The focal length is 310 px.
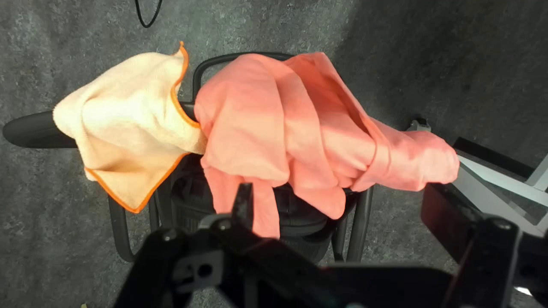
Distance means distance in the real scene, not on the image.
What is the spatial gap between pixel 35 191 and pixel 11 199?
0.505 ft

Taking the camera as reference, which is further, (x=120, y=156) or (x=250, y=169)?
(x=120, y=156)

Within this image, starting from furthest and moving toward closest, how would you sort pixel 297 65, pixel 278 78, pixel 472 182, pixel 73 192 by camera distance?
pixel 73 192 > pixel 472 182 > pixel 297 65 > pixel 278 78

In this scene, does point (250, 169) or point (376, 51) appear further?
point (376, 51)

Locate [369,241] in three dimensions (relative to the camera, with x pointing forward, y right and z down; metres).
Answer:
(1.467, 0.441, 0.405)

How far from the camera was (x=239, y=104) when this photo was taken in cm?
29.8

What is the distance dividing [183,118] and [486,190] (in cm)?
74.1

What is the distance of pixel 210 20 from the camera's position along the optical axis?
118.8cm

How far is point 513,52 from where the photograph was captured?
1.128 metres

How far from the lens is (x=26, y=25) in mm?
1264

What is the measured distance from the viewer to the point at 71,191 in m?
1.527

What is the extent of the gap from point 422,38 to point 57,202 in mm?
1790

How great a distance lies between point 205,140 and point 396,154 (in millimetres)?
202

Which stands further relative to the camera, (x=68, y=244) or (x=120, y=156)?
(x=68, y=244)

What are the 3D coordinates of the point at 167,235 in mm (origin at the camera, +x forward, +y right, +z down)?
(106, -36, 27)

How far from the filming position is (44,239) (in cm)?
164.0

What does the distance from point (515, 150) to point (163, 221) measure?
1.327 meters

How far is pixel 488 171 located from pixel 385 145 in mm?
923

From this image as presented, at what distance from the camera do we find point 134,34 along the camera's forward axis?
4.058 ft

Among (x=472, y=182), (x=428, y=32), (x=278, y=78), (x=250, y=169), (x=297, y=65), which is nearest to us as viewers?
(x=250, y=169)

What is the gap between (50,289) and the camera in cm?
174.8

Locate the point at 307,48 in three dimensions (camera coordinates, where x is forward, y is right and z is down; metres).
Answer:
(1.189, 0.121, -0.402)

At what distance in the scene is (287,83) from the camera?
1.208 ft
